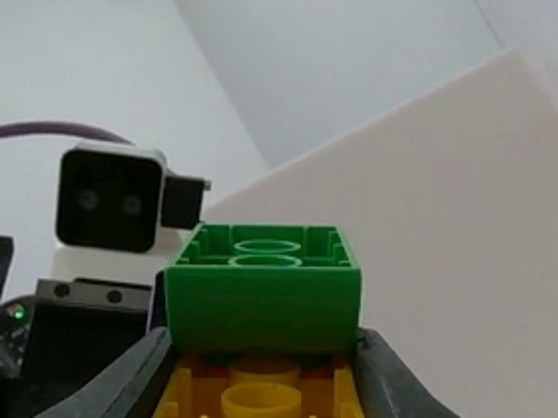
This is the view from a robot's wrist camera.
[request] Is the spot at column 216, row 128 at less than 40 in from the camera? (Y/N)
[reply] N
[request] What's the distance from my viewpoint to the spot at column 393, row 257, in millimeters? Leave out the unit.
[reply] 939
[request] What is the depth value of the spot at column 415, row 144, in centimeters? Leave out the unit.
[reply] 97.1
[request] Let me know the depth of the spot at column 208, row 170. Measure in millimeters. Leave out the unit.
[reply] 2204
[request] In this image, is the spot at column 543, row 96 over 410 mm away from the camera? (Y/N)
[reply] Y
